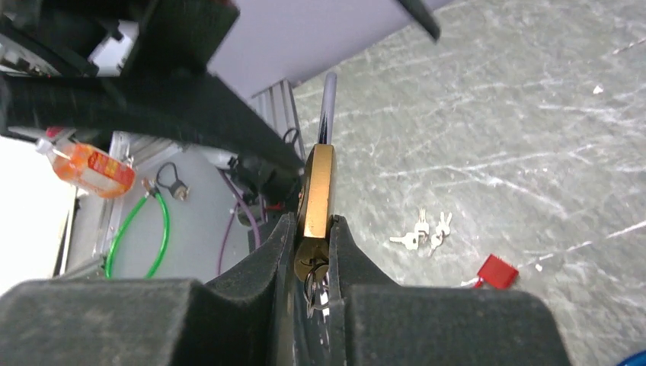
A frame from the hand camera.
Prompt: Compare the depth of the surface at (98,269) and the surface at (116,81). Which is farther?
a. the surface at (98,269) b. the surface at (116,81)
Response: a

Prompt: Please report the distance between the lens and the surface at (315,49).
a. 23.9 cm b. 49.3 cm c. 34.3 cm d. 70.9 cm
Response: d

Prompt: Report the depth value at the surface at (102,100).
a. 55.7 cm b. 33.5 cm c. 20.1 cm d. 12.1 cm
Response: d

